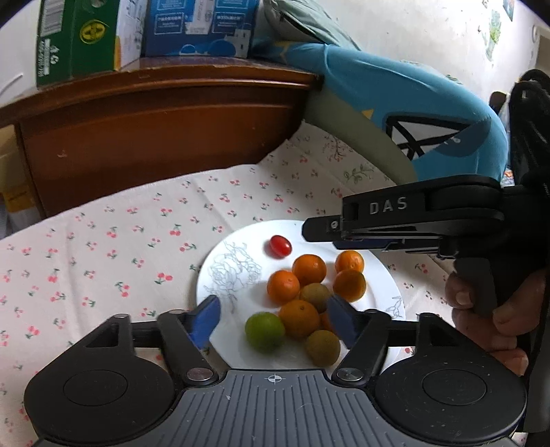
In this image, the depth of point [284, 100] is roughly 0.370 m.
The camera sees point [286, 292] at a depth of 0.218 m.
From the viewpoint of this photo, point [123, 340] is 0.070 m away.
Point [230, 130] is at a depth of 0.363 m.
